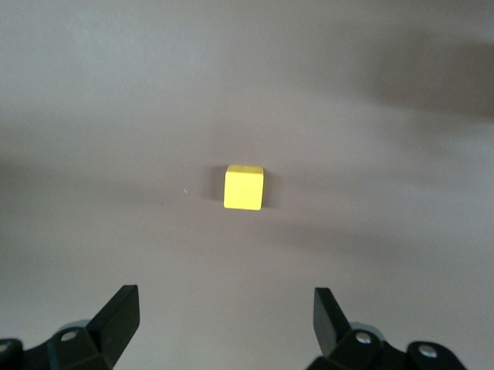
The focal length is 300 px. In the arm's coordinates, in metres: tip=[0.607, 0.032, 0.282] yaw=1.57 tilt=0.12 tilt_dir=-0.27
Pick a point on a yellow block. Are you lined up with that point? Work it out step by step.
Yellow block: at (244, 180)
Where the gripper would land: (244, 191)
Gap right in the image ≈ 0.000 m
Gap up in the image ≈ 0.014 m
Image right, in the arm's axes = (cos(yaw), sin(yaw)) = (cos(1.57), sin(1.57)) = (0.001, 1.000)
Image up, in the arm's axes = (-sin(yaw), cos(yaw)) = (-1.000, 0.001)
Move = gap right × image right + gap up × image up = 0.000 × (0.001, 1.000) + 0.014 × (-1.000, 0.001) = (-0.014, 0.000) m
New position = tip + move = (0.607, 0.032) + (-0.014, 0.000) = (0.593, 0.032) m
Length of the move = √((-0.014)² + 0.000²) = 0.014 m
Lined up (within 0.02 m)? 0.014 < 0.02, so yes
